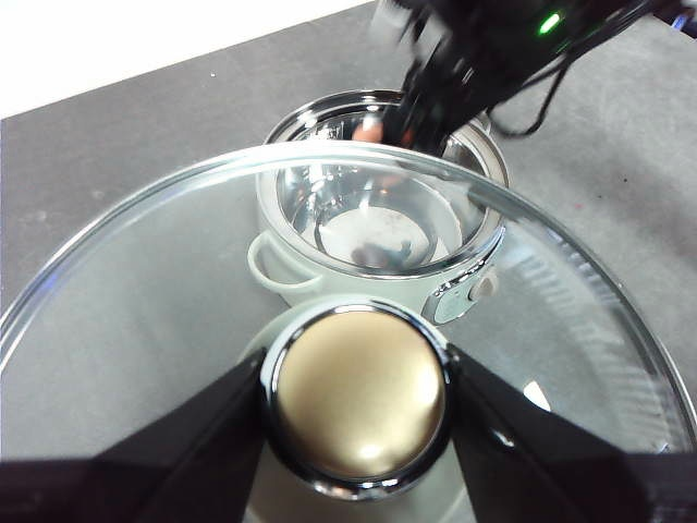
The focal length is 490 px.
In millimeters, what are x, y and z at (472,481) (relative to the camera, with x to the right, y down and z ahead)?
(26, 49, 111)

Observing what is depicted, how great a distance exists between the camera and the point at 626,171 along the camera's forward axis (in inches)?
26.27

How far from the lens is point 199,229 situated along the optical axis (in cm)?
55.9

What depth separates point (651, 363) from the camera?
0.178m

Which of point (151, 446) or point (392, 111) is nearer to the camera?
point (151, 446)

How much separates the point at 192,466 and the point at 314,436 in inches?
0.99

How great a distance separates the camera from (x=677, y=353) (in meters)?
0.521

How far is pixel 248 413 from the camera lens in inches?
4.37

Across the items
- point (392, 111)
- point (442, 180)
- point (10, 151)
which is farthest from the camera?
point (10, 151)

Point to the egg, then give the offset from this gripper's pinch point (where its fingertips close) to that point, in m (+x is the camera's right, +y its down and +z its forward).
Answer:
(369,128), offset (0.011, -0.143, 0.295)

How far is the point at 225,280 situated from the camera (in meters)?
0.539

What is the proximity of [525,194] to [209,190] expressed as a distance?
52.4 cm

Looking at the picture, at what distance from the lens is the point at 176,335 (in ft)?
1.661

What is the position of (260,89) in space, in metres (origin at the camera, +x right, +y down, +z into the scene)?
(-0.141, -0.254, 0.730)

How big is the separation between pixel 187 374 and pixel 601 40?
439mm

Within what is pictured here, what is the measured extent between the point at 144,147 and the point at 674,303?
2.205 ft

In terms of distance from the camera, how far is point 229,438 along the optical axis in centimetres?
10.0

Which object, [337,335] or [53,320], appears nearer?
[337,335]

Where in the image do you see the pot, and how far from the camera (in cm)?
(286,274), 41.8 cm

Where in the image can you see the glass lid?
[132, 283]
